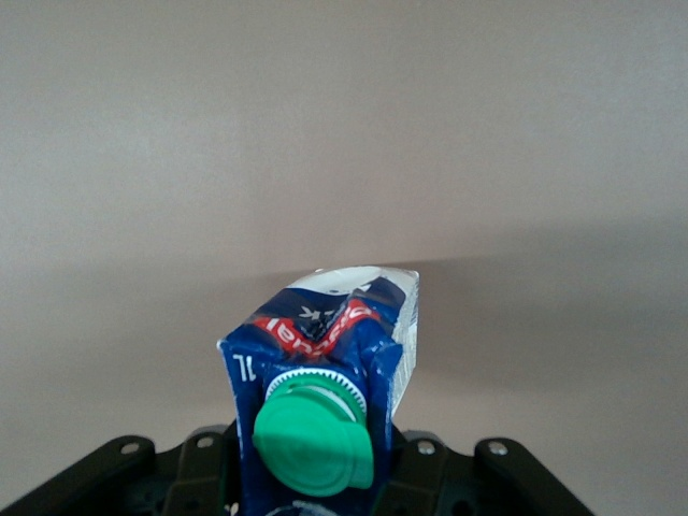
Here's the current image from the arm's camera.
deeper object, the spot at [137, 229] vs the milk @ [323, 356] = spot at [137, 229]
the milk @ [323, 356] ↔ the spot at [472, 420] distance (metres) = 0.28
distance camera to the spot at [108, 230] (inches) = 13
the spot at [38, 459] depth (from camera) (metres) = 0.39
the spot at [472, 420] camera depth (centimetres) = 34
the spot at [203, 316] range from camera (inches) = 14
